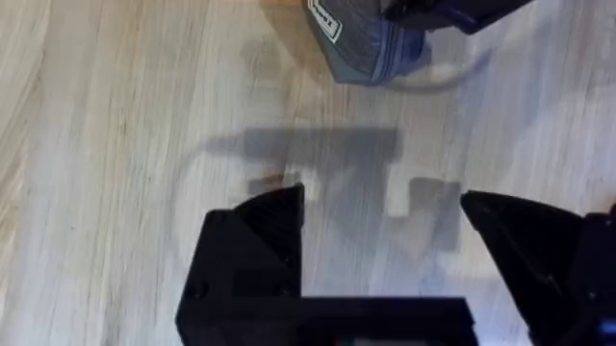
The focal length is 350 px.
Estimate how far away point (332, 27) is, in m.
0.270
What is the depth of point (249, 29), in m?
0.307
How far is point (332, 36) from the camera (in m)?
0.273
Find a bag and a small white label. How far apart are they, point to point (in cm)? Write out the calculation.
Bag: at (371, 48), depth ≈ 25.4 cm
Small white label: at (330, 25), depth ≈ 27.1 cm
Offset across the image ≈ 3.7 cm
Depth offset = 27.1 − 25.4 = 1.7 cm
Straight-line distance = √(offset across the image² + depth offset²) = √(3.7² + 1.7²) = 4.1 cm
